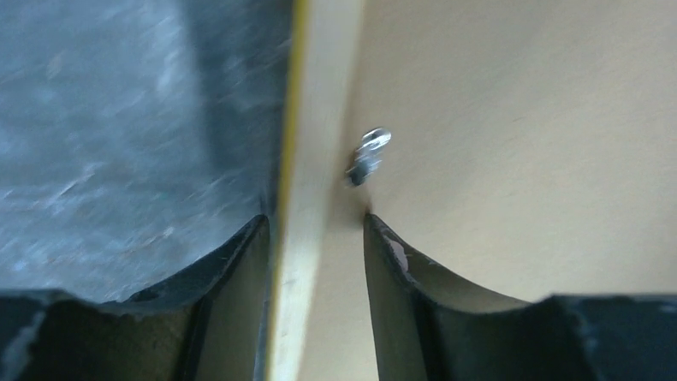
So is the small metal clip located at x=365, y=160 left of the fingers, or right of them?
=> Right.
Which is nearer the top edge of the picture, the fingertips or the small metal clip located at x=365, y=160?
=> The small metal clip located at x=365, y=160.
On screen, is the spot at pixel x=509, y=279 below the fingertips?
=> Yes.
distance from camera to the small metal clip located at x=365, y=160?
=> Approximately 141 mm.
